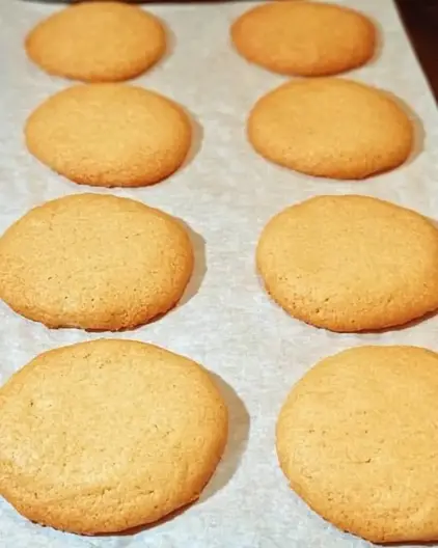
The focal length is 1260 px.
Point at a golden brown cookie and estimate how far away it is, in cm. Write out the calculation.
Position in the image: (110, 136)
Opposite edges: (25, 130), (189, 140)
Apparent size = sqrt((189 - 25)^2 + (140 - 130)^2) = 164 px
Actual size ≈ 7.4 cm
Depth = focal length * actual size / apparent size = 1260 * 7.4 / 164 = 56.9 cm
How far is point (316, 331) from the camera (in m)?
0.507
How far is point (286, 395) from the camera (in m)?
0.485
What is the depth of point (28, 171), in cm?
56.1
